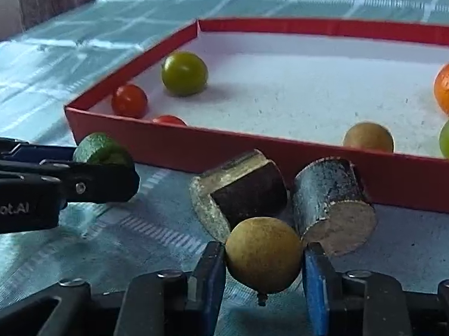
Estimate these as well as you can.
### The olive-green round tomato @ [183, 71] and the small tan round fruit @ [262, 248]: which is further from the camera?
The olive-green round tomato.

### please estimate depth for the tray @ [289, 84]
13.3 inches.

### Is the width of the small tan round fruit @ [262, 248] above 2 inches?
No.

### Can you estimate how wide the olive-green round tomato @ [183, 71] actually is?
1.4 inches.

